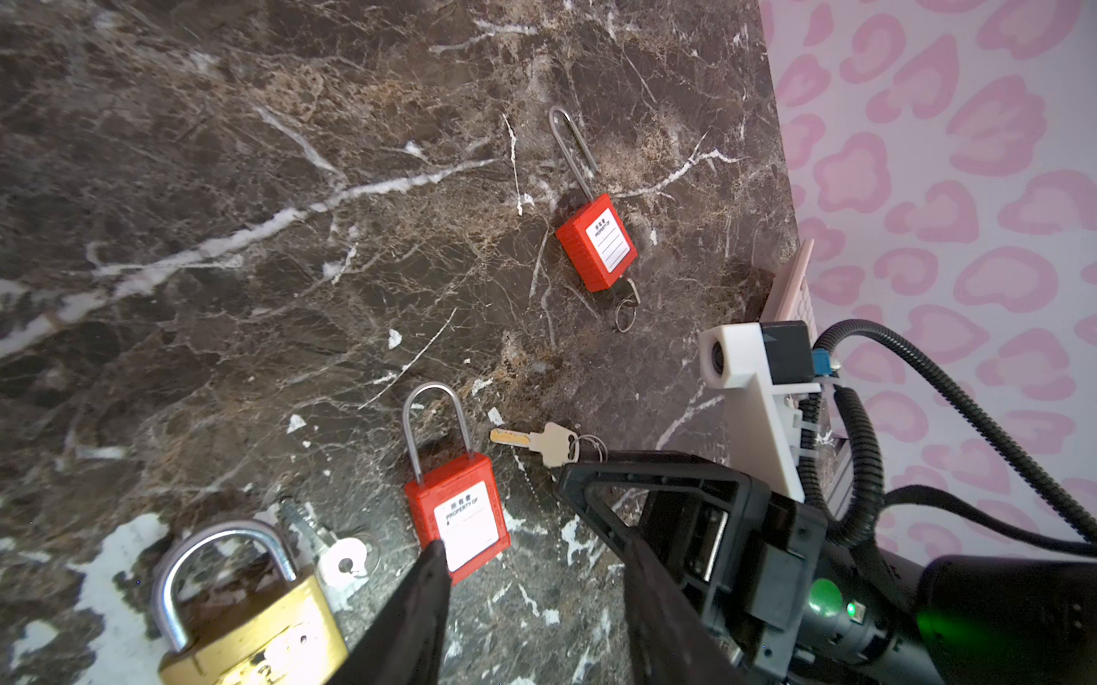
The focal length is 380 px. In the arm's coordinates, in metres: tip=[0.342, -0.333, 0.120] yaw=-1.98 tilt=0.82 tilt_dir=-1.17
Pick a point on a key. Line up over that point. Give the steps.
Key: pixel (554, 440)
Going straight down, the gripper lands at: (392, 476)
Error right in the image ≈ 0.090 m
Error up in the image ≈ 0.008 m
Image right, in the arm's axes = (cos(yaw), sin(yaw)) = (cos(-1.98), sin(-1.98)) = (-0.398, -0.917)
Image up, in the arm's axes = (-sin(yaw), cos(yaw)) = (0.917, -0.398)
Move = error right × image right + error up × image up = 0.090 × (-0.398, -0.917) + 0.008 × (0.917, -0.398) = (-0.028, -0.086) m
Target = tip + move = (0.342, -0.333) + (-0.028, -0.086) = (0.314, -0.419) m
Distance to move = √((-0.028)² + (-0.086)²) = 0.090 m
Lined up before moving (within 0.02 m)? 0.090 ≥ 0.02, so no
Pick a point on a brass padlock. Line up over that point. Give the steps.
Brass padlock: pixel (272, 640)
Going straight down, the gripper lands at: (392, 476)
Error right in the image ≈ -0.045 m
Error up in the image ≈ -0.046 m
Image right, in the arm's axes = (cos(yaw), sin(yaw)) = (cos(-1.98), sin(-1.98)) = (-0.398, -0.917)
Image up, in the arm's axes = (-sin(yaw), cos(yaw)) = (0.917, -0.398)
Move = error right × image right + error up × image up = -0.045 × (-0.398, -0.917) + (-0.046) × (0.917, -0.398) = (-0.024, 0.060) m
Target = tip + move = (0.342, -0.333) + (-0.024, 0.060) = (0.318, -0.273) m
Distance to move = √((-0.024)² + 0.060²) = 0.065 m
Lined up before moving (within 0.02 m)? 0.065 ≥ 0.02, so no
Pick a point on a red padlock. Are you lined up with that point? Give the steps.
Red padlock: pixel (455, 503)
Going straight down, the gripper lands at: (392, 476)
Error right in the image ≈ 0.023 m
Error up in the image ≈ -0.012 m
Image right, in the arm's axes = (cos(yaw), sin(yaw)) = (cos(-1.98), sin(-1.98)) = (-0.398, -0.917)
Image up, in the arm's axes = (-sin(yaw), cos(yaw)) = (0.917, -0.398)
Move = error right × image right + error up × image up = 0.023 × (-0.398, -0.917) + (-0.012) × (0.917, -0.398) = (-0.020, -0.016) m
Target = tip + move = (0.342, -0.333) + (-0.020, -0.016) = (0.322, -0.349) m
Distance to move = √((-0.020)² + (-0.016)²) = 0.026 m
Lined up (within 0.02 m)? 0.026 ≥ 0.02, so no
